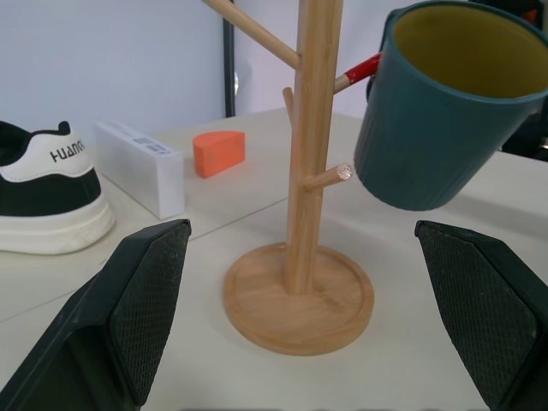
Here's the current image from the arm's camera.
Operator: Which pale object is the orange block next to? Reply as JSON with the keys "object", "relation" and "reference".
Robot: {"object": "orange block", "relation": "next to", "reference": "white box"}
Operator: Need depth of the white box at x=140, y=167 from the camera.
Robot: ~38.5 cm
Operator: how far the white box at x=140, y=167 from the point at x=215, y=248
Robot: ~13.6 cm
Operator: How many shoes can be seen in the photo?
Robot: One shoe
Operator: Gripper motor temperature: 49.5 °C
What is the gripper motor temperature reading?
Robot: The gripper motor temperature is 49.5 °C.
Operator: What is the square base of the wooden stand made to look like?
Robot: The base is round, not square, and looks like wood.
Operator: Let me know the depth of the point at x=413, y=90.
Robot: ~15.2 cm
